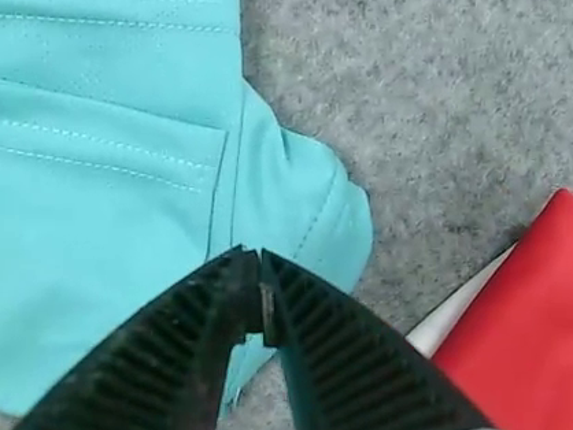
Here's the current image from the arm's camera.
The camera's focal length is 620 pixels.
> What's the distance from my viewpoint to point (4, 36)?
Close to 15.7 centimeters.
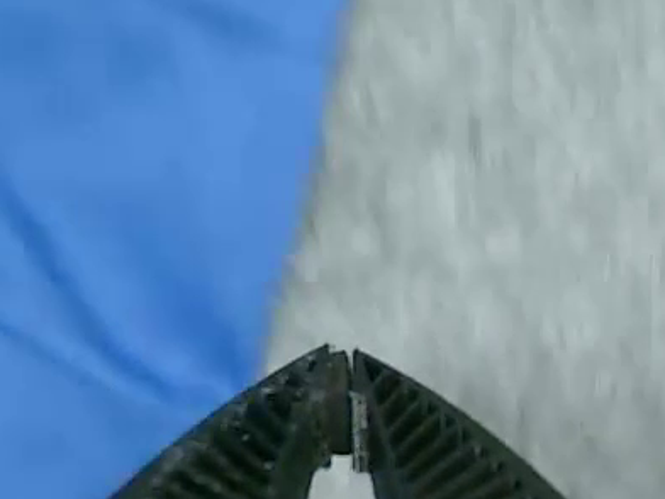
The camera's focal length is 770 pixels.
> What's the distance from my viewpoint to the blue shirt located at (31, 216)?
Close to 17.0 centimeters.
